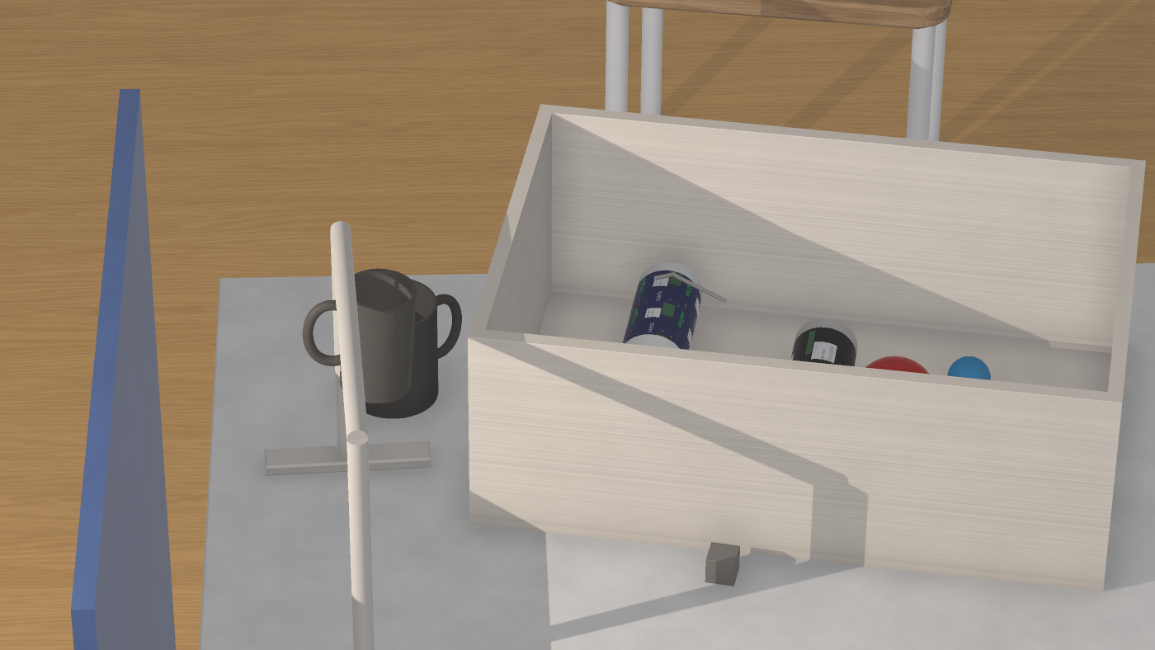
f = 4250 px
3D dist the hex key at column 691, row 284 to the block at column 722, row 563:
0.4 m
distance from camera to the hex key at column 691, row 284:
4.2 m
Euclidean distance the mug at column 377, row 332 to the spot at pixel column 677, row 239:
0.5 m
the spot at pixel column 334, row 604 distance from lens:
3.9 m
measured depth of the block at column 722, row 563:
3.9 m
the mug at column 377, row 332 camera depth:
3.9 m
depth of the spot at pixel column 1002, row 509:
3.9 m
